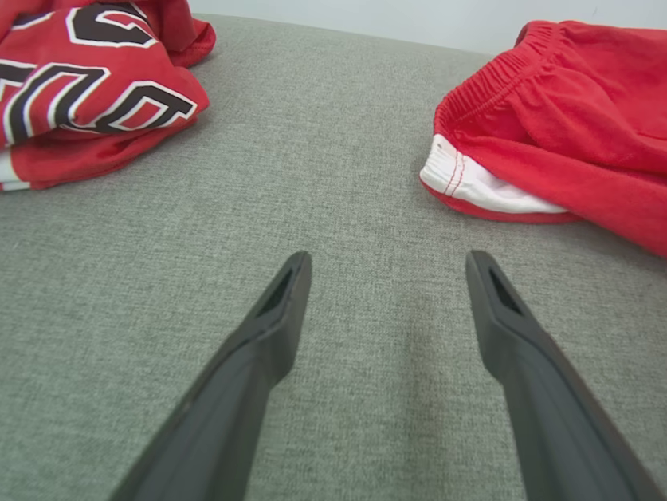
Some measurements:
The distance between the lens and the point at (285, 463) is 117 millimeters.
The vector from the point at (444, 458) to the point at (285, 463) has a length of 49 millimeters.
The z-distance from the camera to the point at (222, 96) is 240 millimeters.
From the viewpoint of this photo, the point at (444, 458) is 116 millimeters away.
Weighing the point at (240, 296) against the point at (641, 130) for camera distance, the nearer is the point at (240, 296).
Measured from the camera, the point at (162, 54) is 192 millimeters away.
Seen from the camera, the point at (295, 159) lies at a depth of 197 millimeters.
